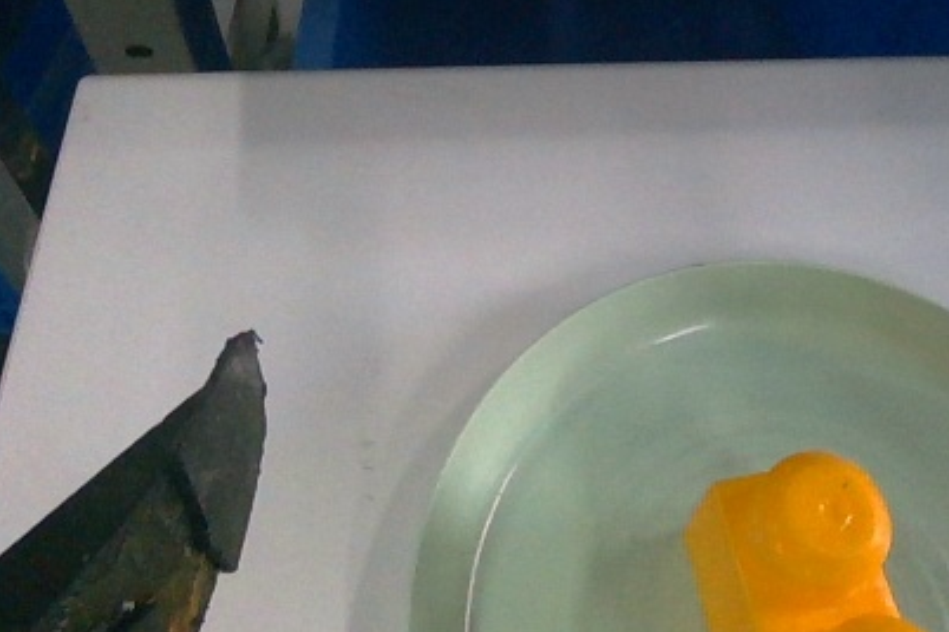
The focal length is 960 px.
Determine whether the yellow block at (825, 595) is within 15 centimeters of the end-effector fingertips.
yes
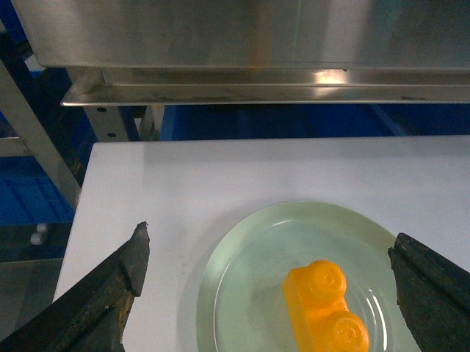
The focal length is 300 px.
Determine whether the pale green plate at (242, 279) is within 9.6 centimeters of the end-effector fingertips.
no
